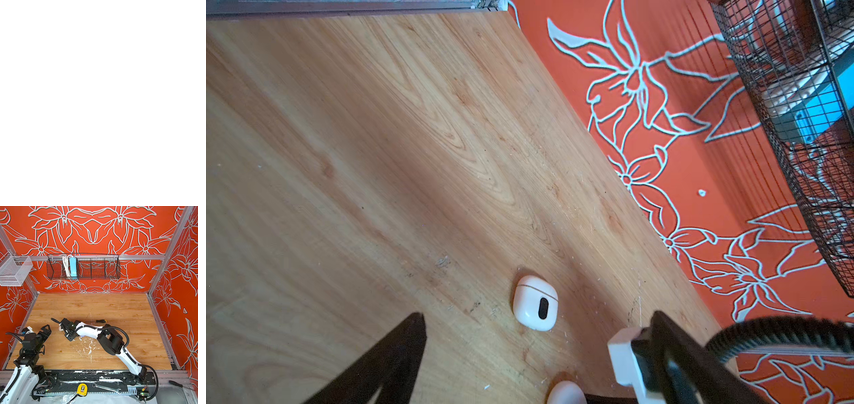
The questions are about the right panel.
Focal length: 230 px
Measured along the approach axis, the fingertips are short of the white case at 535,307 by 0.094 m.
